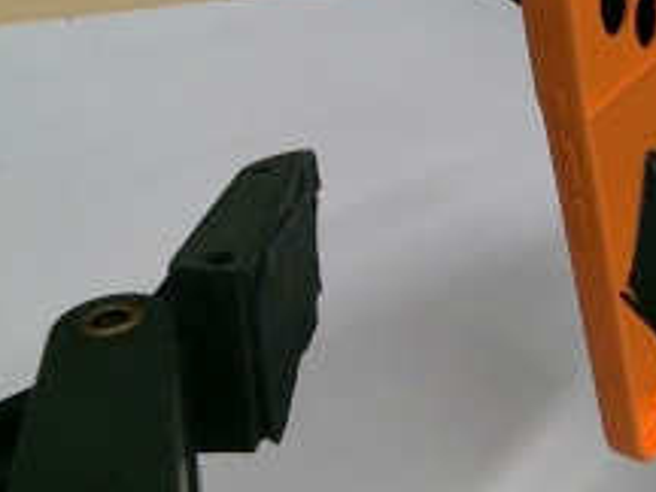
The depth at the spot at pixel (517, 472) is 26.7 cm.
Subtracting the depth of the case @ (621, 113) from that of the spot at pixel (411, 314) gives 15.3 cm.
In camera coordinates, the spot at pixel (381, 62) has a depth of 46.9 cm.
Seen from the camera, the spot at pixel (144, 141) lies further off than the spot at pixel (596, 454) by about 7.3 cm.
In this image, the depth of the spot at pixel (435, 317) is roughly 31.5 cm.
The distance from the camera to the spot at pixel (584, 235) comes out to 14.5 cm.
